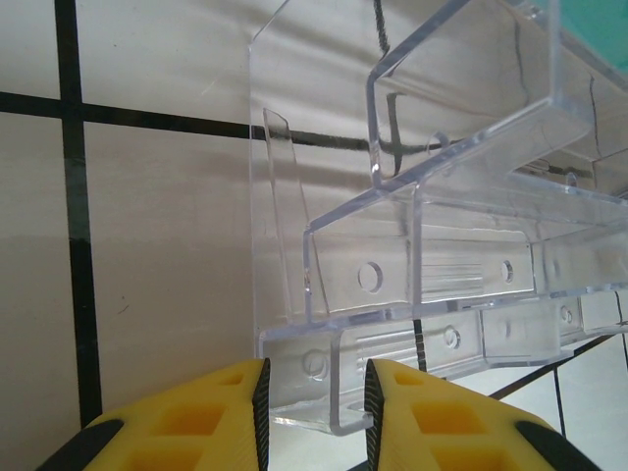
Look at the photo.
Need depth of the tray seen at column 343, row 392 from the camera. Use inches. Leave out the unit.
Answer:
4.4
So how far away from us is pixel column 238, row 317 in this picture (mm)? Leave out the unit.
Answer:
99
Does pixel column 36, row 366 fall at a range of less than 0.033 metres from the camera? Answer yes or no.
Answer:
no
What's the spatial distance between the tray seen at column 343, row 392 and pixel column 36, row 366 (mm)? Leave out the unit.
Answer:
76
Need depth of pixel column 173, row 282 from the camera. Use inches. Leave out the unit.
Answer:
3.6
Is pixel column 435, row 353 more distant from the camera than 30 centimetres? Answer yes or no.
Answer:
no
